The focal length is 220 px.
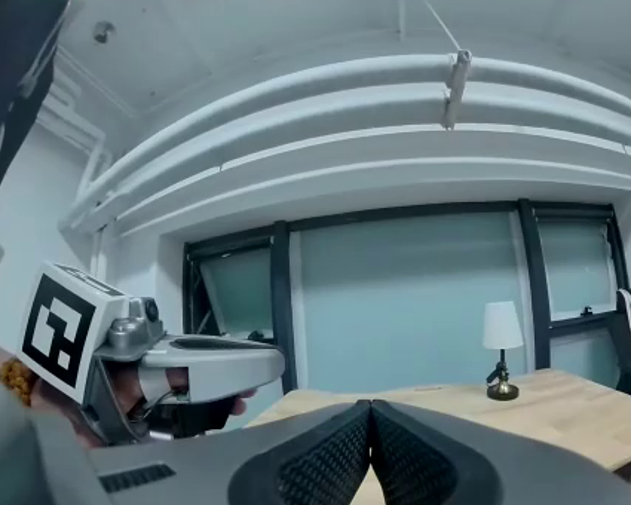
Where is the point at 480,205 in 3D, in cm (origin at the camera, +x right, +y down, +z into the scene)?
(103.6, -34.3, 119.9)

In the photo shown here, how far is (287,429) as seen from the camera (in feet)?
0.23

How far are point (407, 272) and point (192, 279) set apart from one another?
1.70 metres

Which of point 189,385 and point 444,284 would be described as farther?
point 444,284

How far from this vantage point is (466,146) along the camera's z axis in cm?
101.5

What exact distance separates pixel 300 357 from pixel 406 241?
40.72 inches

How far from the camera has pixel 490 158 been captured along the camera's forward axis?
3.279 feet

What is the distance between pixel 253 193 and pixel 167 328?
1187 mm

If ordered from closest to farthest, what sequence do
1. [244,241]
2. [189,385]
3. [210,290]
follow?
[189,385] < [244,241] < [210,290]

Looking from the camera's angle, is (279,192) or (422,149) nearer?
(422,149)

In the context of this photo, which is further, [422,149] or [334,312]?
[334,312]

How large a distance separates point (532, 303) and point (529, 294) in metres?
0.06

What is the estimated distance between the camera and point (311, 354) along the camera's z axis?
1.39 meters

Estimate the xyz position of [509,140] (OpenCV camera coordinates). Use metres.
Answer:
(1.015, -0.679, 0.902)

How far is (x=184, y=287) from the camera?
1792 millimetres

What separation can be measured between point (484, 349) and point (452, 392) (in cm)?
55.0

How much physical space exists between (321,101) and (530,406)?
1510 millimetres

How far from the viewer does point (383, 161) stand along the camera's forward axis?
120.6 centimetres

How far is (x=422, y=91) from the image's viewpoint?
32.79 inches

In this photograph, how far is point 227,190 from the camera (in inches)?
59.10

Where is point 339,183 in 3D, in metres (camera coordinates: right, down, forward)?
(0.122, -0.382, 1.228)

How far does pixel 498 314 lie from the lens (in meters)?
0.60

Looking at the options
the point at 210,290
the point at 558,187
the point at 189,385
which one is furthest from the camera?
the point at 210,290
